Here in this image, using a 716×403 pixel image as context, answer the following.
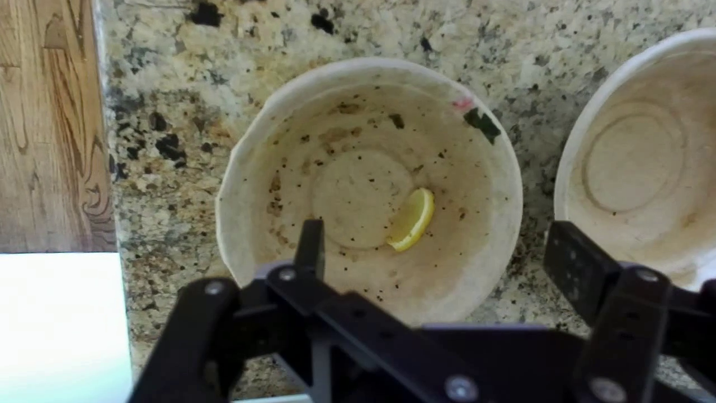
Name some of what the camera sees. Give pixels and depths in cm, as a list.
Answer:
- dirtier bowl (353, 190): 32.3 cm
- cleaner bowl (637, 162): 35.6 cm

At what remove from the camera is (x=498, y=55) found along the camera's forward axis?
315 mm

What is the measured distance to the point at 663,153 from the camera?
357 mm

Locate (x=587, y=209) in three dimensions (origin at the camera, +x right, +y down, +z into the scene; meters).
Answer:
(0.199, 0.006, 0.359)

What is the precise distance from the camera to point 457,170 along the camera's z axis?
0.314m

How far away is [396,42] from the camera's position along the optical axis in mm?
301

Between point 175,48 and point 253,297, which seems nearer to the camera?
point 253,297

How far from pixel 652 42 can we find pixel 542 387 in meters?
0.363

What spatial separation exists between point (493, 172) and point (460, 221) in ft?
0.173

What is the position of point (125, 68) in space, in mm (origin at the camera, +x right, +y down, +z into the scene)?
(-160, -91, 280)

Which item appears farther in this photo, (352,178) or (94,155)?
(94,155)

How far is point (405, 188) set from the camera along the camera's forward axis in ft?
1.076

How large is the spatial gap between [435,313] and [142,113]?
10.09 inches

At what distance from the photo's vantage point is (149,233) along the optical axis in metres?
0.312

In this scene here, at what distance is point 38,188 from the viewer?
1140 millimetres

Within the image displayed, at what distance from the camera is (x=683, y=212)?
1.202 ft

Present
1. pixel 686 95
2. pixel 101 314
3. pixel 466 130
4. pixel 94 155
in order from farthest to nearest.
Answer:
1. pixel 94 155
2. pixel 101 314
3. pixel 686 95
4. pixel 466 130
